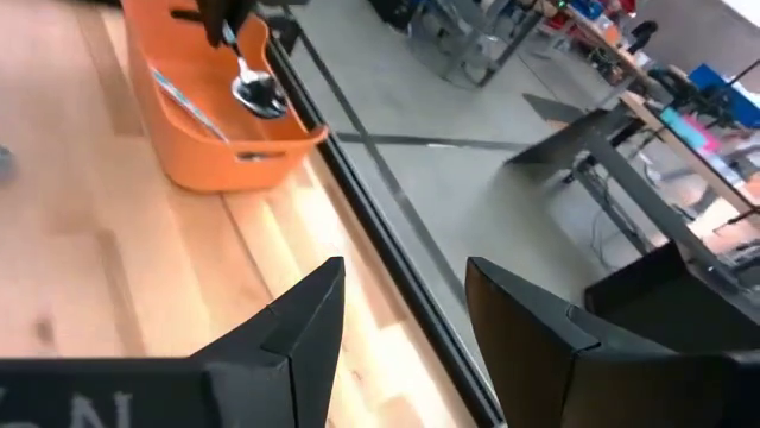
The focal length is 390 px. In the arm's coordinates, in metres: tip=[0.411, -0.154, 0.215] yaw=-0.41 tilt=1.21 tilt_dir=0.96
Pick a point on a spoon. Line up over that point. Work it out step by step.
Spoon: at (257, 90)
Where the gripper would land: below the picture
Offset right in the picture: about -0.071 m
Offset up in the picture: about 0.246 m
Picture right, in the arm's axes = (cos(yaw), sin(yaw)) = (cos(-0.41), sin(-0.41)) = (0.917, -0.399)
Picture up, in the arm's axes = (-sin(yaw), cos(yaw)) = (0.399, 0.917)
Move = offset right * picture right + offset up * picture up = -0.071 * (0.917, -0.399) + 0.246 * (0.399, 0.917) = (0.033, 0.254) m
Target = tip + move = (0.411, -0.154) + (0.033, 0.254) = (0.444, 0.100) m
Length of the move = sqrt(0.033^2 + 0.254^2) = 0.256 m
Lined up to begin with (within 0.02 m)? 0.256 >= 0.02, so no
